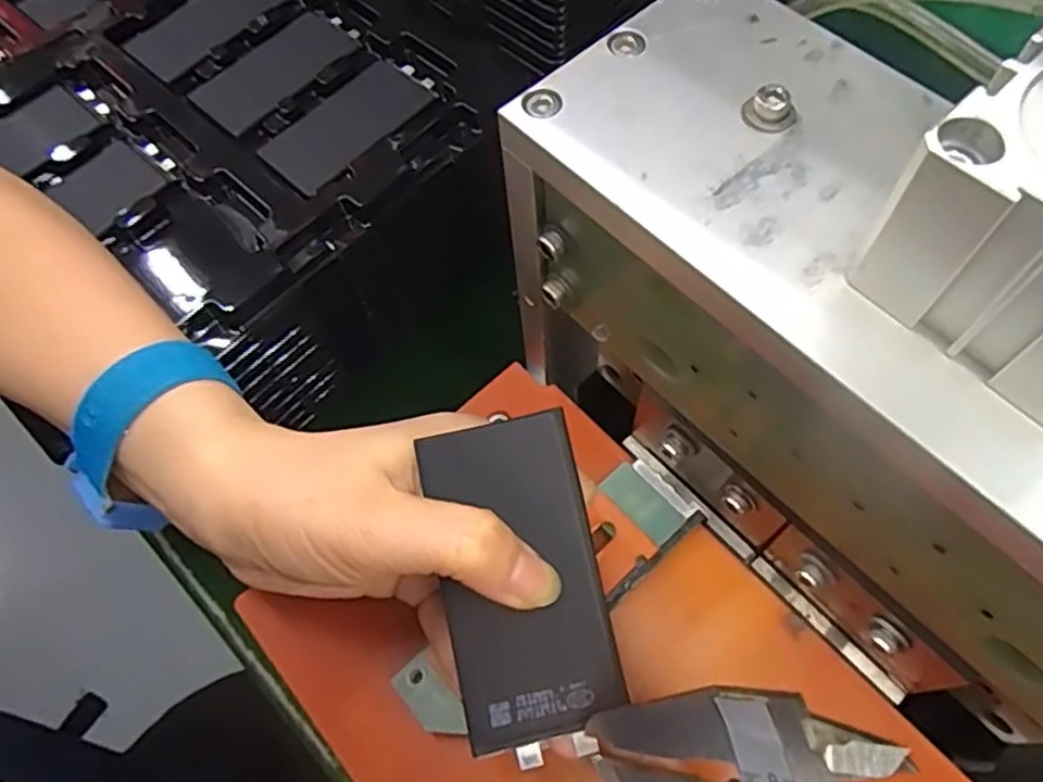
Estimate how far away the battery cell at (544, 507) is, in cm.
20.7
